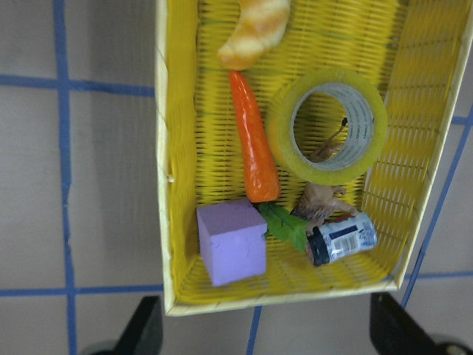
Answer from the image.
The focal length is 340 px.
**How far do the fingertips need to slide left or right to match up with the basket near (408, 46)? (Unit: millimeters) Leave out the unit. Positive means left.**
-168

**Operator here: in the gripper camera, should I jog up or down to aim at the basket?**
up

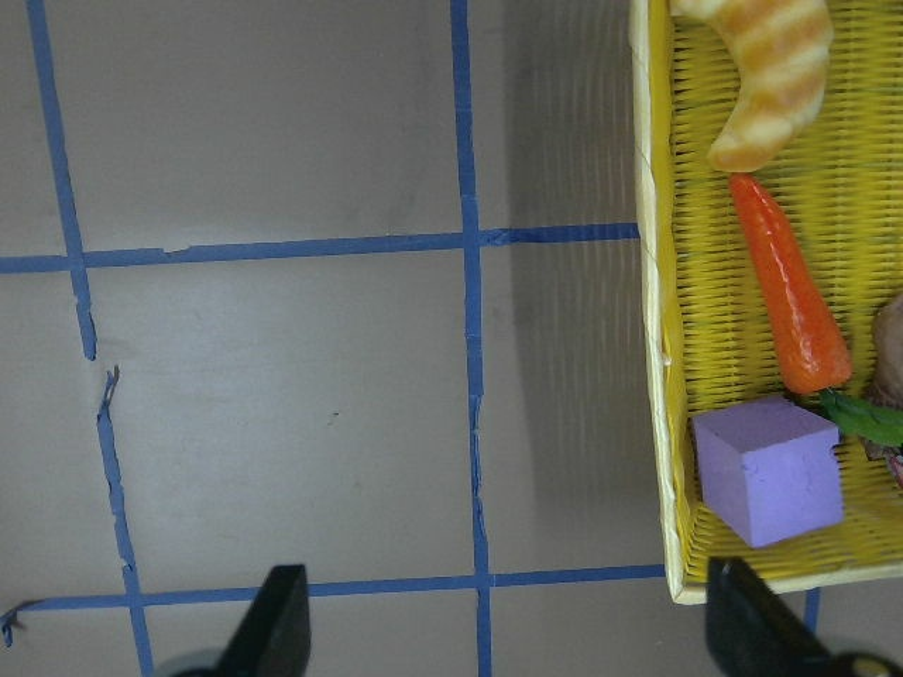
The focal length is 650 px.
**How far do the fingertips need to slide left or right to match up with the basket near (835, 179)? (Unit: millimeters) Leave out the unit. Count left as positive.**
-221

**Operator here: in the gripper camera, should I jog up or down to aim at the basket?**
up

